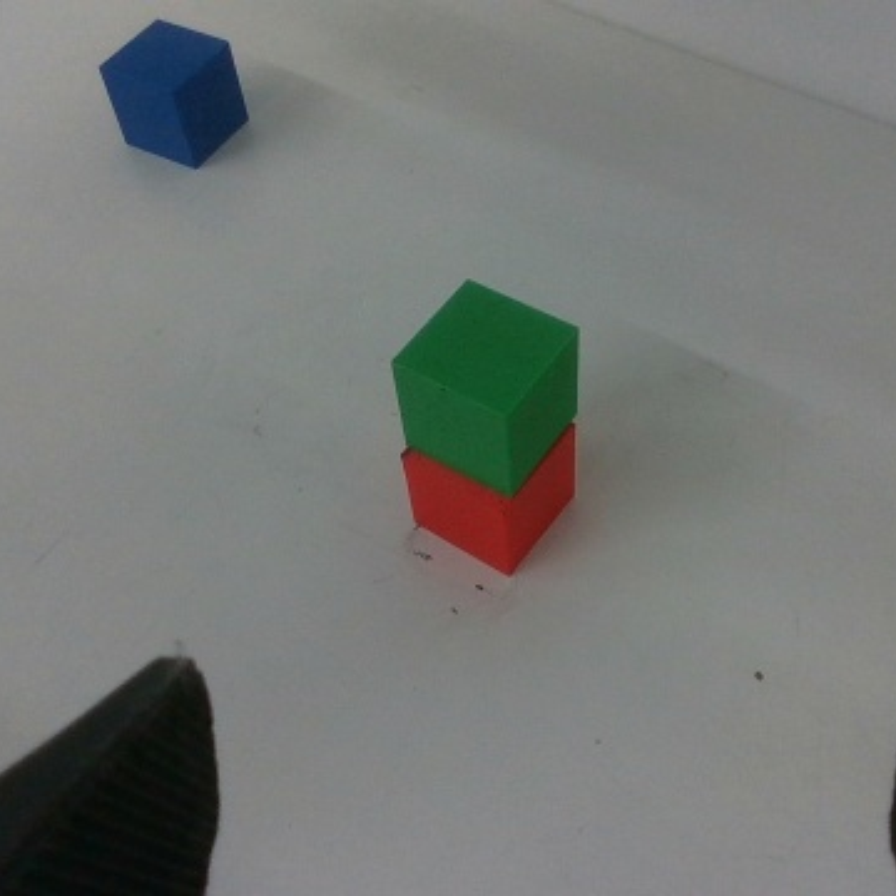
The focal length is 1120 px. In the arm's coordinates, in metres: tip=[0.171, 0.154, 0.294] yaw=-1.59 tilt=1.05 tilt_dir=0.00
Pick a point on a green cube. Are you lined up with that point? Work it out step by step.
Green cube: pixel (484, 369)
Going straight down, the gripper lands: below the image
Error right in the image: about -0.015 m
Error up in the image: about 0.225 m
Image right, in the arm's axes = (cos(yaw), sin(yaw)) = (cos(-1.59), sin(-1.59)) = (-0.019, -1.000)
Image up, in the arm's axes = (-sin(yaw), cos(yaw)) = (1.000, -0.019)
Move = error right * image right + error up * image up = -0.015 * (-0.019, -1.000) + 0.225 * (1.000, -0.019) = (0.225, 0.011) m
New position = tip + move = (0.171, 0.154) + (0.225, 0.011) = (0.396, 0.165) m
Length of the move = sqrt(0.225^2 + 0.011^2) = 0.225 m
Lined up (within 0.02 m)? 0.225 >= 0.02, so no
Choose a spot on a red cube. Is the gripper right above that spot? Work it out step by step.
Red cube: pixel (484, 521)
Going straight down, the gripper lands: below the image
Error right in the image: about -0.016 m
Error up in the image: about 0.214 m
Image right, in the arm's axes = (cos(yaw), sin(yaw)) = (cos(-1.59), sin(-1.59)) = (-0.019, -1.000)
Image up, in the arm's axes = (-sin(yaw), cos(yaw)) = (1.000, -0.019)
Move = error right * image right + error up * image up = -0.016 * (-0.019, -1.000) + 0.214 * (1.000, -0.019) = (0.214, 0.012) m
New position = tip + move = (0.171, 0.154) + (0.214, 0.012) = (0.385, 0.166) m
Length of the move = sqrt(0.214^2 + 0.012^2) = 0.214 m
Lined up (within 0.02 m)? 0.214 >= 0.02, so no
